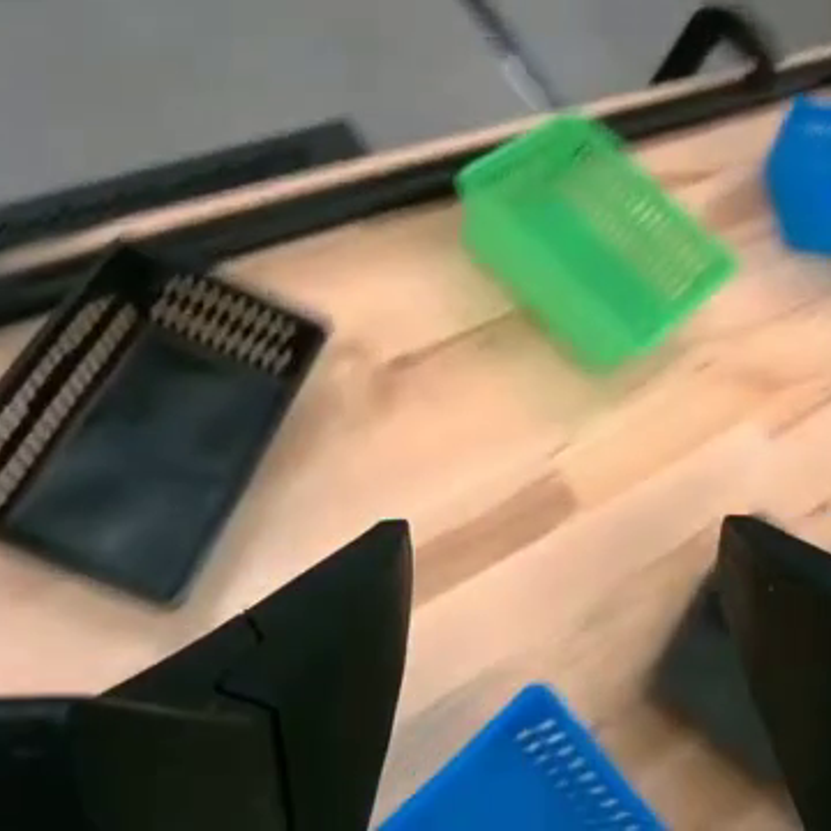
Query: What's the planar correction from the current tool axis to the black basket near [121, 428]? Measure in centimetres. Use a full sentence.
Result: To center the black basket near [121, 428] on the tool axis, the gripper moves 20.0 cm left and 7.5 cm down.
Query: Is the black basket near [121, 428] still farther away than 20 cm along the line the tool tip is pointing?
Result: yep
